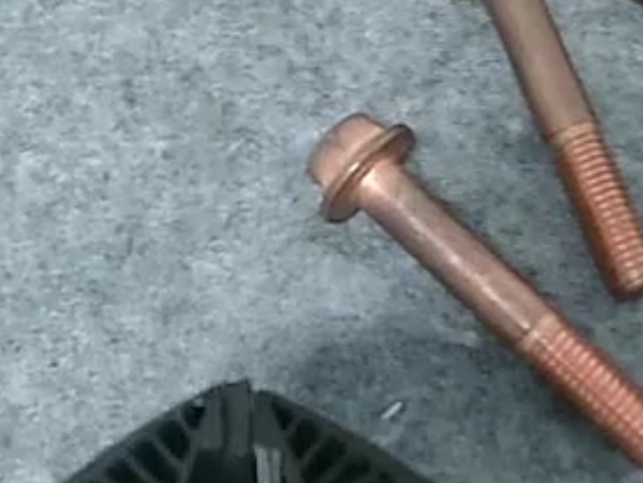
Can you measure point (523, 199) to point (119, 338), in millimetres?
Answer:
It comes to 74 mm.
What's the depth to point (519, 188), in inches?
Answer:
I'd estimate 7.2 in.
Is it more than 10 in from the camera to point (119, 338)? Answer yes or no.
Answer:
no
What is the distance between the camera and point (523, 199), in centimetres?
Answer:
I'd say 18.2 cm.
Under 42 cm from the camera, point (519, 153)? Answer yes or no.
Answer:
yes
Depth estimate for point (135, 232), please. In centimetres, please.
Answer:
18.4 cm from the camera.
